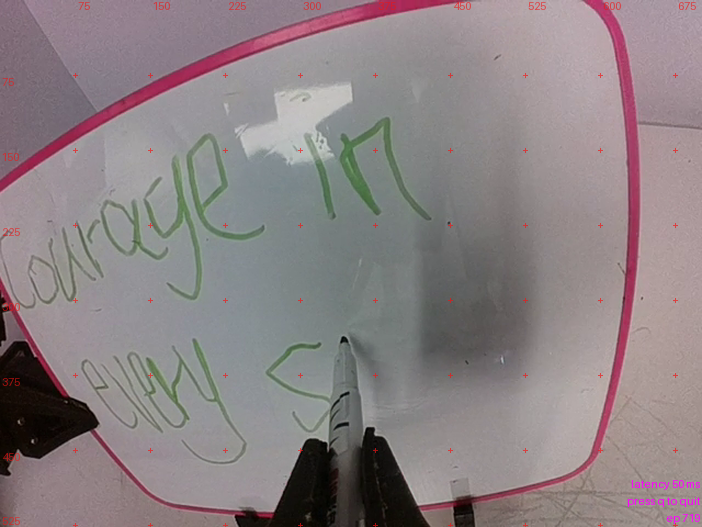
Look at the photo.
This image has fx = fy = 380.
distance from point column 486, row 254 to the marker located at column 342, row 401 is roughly 7.9 cm
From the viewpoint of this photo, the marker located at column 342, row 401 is 11.0 cm away.
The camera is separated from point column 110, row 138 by 13.3 cm.
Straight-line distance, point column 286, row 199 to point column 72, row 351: 17.4 cm.
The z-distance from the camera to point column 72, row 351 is 19.0 cm.
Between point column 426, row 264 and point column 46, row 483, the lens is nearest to point column 426, row 264.
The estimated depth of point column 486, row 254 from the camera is 14.1 cm.
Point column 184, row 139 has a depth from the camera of 13.2 cm.
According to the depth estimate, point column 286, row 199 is 14.0 cm from the camera.
